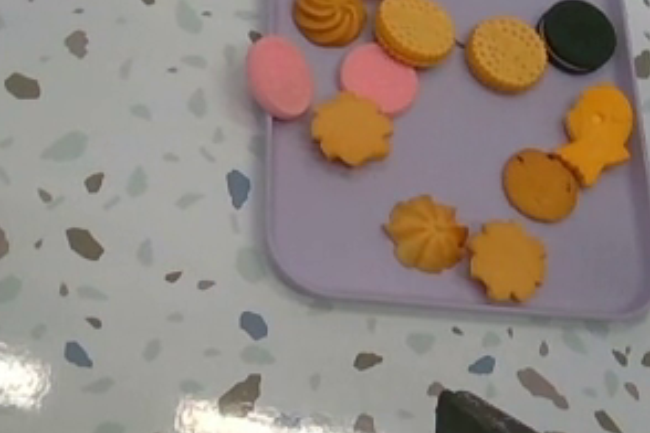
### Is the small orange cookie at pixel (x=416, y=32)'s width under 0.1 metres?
Yes.

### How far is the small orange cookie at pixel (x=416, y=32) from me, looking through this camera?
47.5 centimetres.

